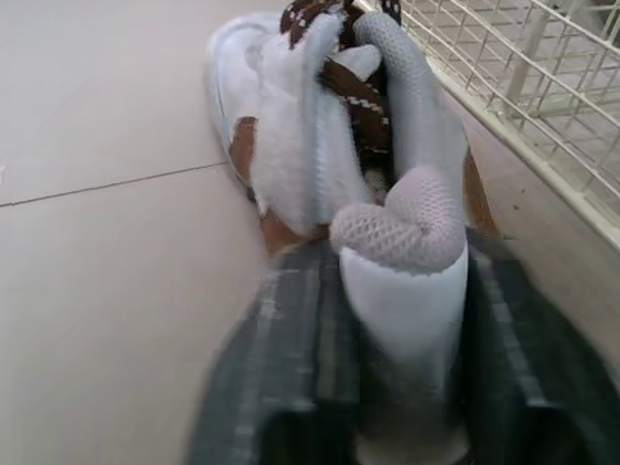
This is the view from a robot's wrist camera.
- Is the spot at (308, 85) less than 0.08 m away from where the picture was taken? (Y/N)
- N
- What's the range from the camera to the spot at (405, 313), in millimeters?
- I'd say 65 mm.
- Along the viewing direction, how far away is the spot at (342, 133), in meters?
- Somewhere near 0.094 m.
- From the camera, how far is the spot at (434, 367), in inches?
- It's 2.7 in away.
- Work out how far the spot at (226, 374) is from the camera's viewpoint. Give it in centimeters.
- I'd say 6.3 cm.
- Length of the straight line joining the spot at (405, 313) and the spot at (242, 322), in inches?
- It comes to 0.8 in.
